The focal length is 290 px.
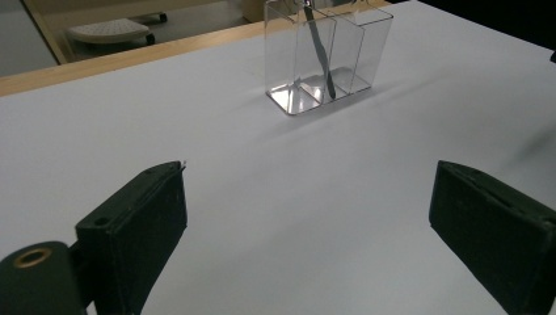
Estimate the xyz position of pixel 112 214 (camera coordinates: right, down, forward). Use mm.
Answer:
(-36, 12, 62)

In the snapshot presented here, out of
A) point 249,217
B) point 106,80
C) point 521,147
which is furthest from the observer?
point 106,80

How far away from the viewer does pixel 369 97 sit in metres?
0.343

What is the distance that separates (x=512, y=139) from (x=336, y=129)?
0.185 meters

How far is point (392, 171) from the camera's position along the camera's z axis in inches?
10.30

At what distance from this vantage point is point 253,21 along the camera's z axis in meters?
1.991

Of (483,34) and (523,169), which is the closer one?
(523,169)

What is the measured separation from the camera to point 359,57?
307mm

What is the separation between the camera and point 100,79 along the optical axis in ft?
1.161

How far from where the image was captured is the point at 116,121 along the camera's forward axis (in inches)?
11.81

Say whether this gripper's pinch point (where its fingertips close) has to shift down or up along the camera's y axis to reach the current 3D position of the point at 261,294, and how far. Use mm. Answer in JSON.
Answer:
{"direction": "down", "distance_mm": 81}

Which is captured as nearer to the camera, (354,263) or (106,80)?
(354,263)

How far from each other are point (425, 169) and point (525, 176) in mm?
92

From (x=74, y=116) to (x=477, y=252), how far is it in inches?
14.25

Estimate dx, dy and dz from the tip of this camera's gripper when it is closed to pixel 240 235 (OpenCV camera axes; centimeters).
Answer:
(-3.8, 5.1, 9.9)

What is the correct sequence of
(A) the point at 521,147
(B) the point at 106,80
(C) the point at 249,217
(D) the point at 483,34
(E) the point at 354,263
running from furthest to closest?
1. (D) the point at 483,34
2. (B) the point at 106,80
3. (A) the point at 521,147
4. (C) the point at 249,217
5. (E) the point at 354,263

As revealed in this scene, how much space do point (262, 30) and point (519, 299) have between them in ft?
1.744

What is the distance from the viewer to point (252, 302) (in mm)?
180

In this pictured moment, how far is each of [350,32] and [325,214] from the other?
0.178 m

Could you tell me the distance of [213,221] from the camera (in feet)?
0.722

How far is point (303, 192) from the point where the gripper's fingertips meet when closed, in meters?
0.132

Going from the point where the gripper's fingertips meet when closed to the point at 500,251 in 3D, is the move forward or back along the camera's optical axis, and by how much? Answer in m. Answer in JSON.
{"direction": "back", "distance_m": 0.044}

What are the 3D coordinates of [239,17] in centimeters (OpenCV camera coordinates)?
(-28.5, -101.4, 206.2)

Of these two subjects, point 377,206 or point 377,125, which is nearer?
point 377,206

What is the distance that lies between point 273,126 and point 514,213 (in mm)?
248

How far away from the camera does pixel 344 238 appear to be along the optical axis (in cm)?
21.3

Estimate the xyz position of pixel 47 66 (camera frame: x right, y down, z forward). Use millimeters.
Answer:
(-952, -375, 1164)
